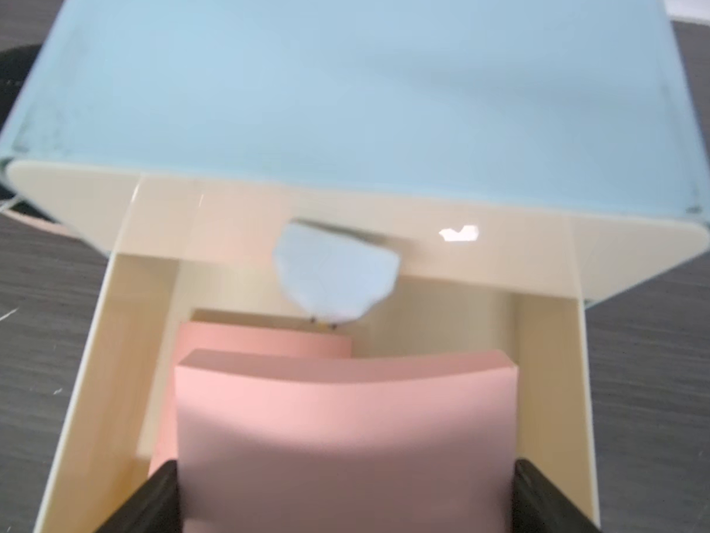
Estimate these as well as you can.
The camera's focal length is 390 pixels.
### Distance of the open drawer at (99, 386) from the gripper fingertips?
Measured from the fingertips, the open drawer at (99, 386) is 0.094 metres away.

